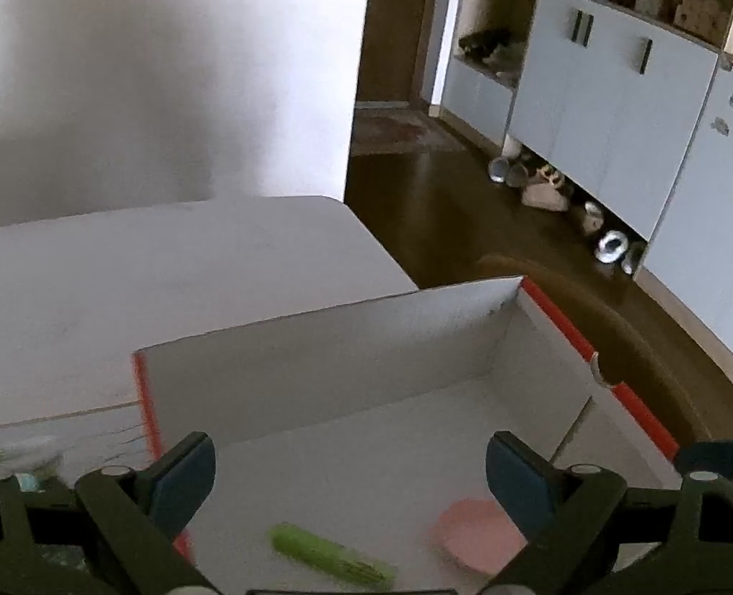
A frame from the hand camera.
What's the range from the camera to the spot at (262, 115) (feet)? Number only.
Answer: 4.1
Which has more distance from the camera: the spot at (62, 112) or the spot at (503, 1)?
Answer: spot at (503, 1)
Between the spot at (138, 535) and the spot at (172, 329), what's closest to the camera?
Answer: spot at (138, 535)
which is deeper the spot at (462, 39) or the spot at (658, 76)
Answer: spot at (462, 39)
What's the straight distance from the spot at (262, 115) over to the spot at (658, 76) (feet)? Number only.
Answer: 4.7
